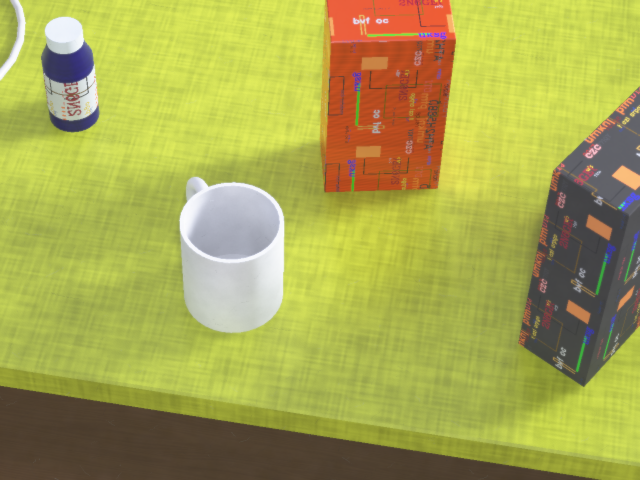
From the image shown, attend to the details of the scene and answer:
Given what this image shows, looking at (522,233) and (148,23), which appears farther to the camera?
(148,23)

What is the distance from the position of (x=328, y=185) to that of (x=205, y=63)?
18.5 cm

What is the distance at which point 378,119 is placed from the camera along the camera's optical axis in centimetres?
131.9

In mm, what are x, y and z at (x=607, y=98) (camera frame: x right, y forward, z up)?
(253, 1462, 125)

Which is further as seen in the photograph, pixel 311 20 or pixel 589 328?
pixel 311 20

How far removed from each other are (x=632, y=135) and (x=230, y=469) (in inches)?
39.93

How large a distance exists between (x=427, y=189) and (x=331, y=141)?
10.4cm

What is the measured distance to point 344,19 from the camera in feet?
4.150

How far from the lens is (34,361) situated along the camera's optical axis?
126.9cm

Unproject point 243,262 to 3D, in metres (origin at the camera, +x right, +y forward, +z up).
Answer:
(-0.056, 1.225, -0.017)

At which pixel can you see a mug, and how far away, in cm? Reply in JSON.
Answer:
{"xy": [231, 235], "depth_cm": 131.7}

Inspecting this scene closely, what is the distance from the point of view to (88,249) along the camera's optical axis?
1340 millimetres

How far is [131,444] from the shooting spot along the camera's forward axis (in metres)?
2.065

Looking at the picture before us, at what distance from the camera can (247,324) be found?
1.286 m

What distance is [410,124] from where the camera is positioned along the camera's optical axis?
1.325 m

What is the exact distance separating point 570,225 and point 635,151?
6.8 centimetres

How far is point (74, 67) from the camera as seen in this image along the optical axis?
53.73 inches

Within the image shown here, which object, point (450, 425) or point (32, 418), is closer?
point (450, 425)
